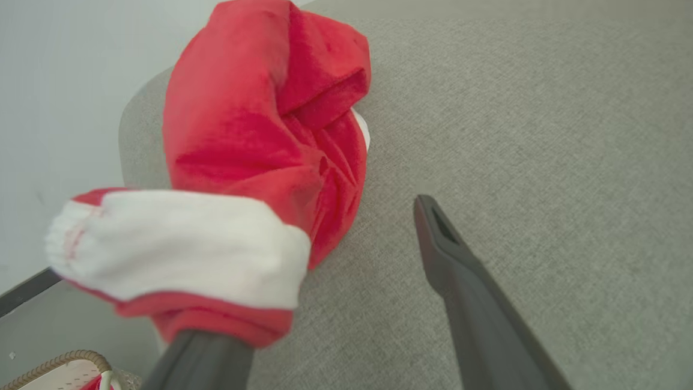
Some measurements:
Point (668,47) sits 21.5 cm from the camera.
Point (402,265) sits 15.2 cm from the camera.
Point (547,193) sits 17.0 cm from the camera.
